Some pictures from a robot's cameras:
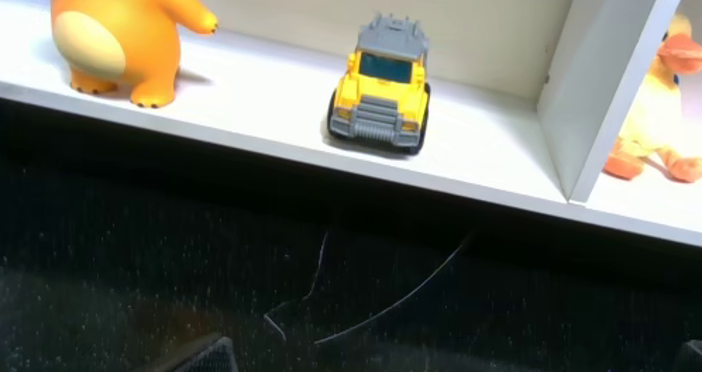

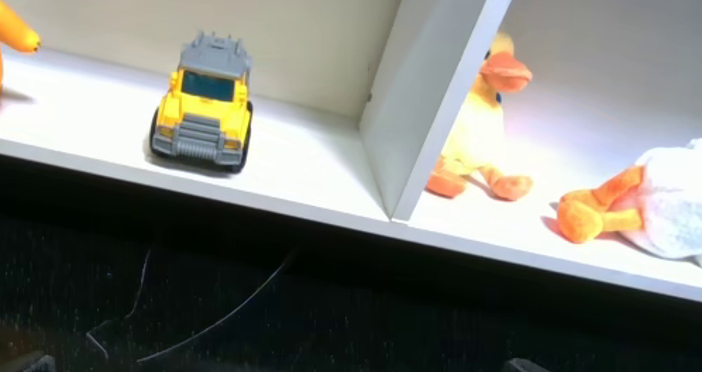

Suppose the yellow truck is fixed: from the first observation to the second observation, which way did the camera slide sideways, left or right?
right
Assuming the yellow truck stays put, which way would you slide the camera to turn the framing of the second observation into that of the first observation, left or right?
left
